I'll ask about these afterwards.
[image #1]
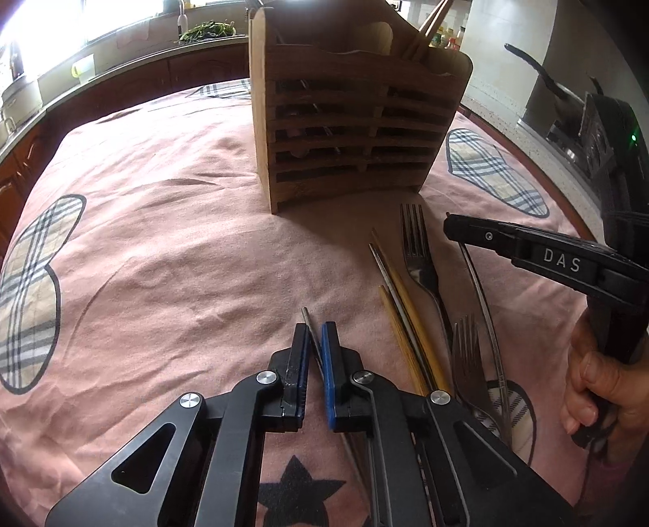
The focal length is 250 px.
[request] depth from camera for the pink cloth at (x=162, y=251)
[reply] 5.6 inches.
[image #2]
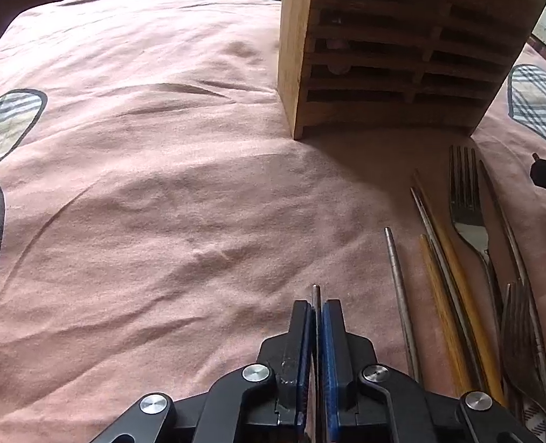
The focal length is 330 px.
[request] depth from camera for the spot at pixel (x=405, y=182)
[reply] 6.8 inches.
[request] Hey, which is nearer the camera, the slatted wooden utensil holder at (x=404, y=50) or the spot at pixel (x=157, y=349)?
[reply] The spot at pixel (x=157, y=349).
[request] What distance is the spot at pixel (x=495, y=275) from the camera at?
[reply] 5.6 inches.
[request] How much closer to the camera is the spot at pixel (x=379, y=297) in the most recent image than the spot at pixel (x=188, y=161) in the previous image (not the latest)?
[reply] 2.5 inches.
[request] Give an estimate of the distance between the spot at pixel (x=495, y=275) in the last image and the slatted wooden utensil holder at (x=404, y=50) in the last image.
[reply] 5.0 inches.
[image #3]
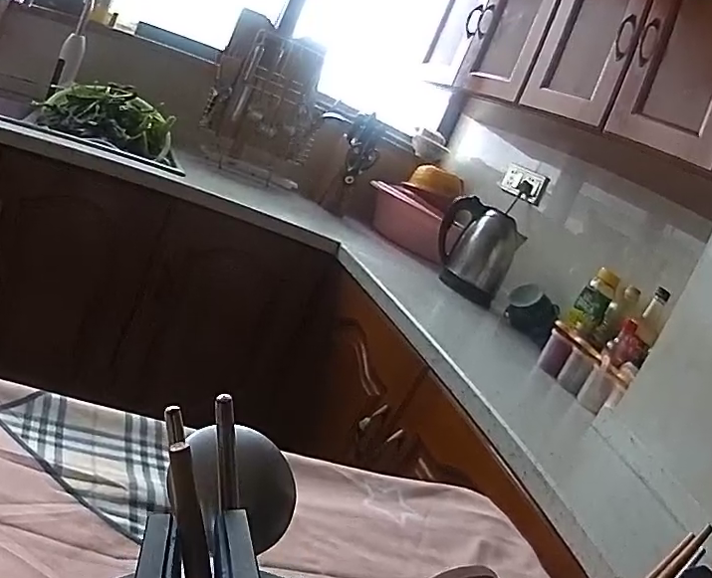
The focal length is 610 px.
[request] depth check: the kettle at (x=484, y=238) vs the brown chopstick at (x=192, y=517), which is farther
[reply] The kettle.
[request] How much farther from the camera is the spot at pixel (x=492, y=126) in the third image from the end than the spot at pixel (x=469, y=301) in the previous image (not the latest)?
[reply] 9.1 inches.
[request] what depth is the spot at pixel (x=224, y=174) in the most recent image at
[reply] 56.8 inches.
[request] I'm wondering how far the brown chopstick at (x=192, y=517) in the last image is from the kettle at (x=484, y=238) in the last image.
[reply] 55.2 inches.
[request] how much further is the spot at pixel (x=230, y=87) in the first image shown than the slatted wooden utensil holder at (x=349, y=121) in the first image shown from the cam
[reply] 8.1 inches.
